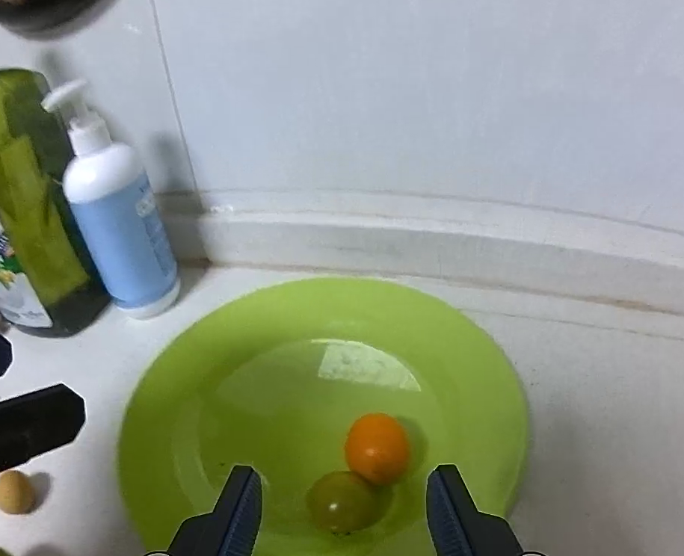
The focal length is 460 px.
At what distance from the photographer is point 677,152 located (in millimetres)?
244

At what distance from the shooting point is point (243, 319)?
0.302m

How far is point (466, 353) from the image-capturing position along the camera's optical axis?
0.259m

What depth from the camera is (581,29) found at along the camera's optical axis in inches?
8.79

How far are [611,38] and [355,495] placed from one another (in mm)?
293

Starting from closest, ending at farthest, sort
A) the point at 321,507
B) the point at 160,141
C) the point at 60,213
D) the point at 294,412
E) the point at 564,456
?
the point at 321,507 < the point at 564,456 < the point at 294,412 < the point at 60,213 < the point at 160,141

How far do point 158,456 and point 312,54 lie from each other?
0.862ft

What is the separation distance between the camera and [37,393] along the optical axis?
0.354 ft

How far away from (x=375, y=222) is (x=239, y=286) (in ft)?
0.392

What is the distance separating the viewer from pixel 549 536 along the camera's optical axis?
180 mm

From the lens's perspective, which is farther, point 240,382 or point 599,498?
point 240,382

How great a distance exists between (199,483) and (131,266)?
17.0cm

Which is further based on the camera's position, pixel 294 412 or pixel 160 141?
pixel 160 141

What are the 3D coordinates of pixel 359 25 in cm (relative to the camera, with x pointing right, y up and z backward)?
(1.1, 16.1, -26.2)

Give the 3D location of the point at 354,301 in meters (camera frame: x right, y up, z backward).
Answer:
(0.008, -0.016, -0.306)

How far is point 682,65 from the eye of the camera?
21.0cm

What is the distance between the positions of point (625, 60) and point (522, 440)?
0.773 feet

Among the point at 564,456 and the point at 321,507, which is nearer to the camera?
the point at 321,507

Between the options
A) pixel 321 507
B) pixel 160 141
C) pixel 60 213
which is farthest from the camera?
pixel 160 141

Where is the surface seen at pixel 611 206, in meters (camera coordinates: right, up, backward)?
(0.189, 0.057, -0.285)

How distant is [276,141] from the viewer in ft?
1.077

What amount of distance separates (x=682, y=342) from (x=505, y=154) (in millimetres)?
190

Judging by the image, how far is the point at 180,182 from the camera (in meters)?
0.371
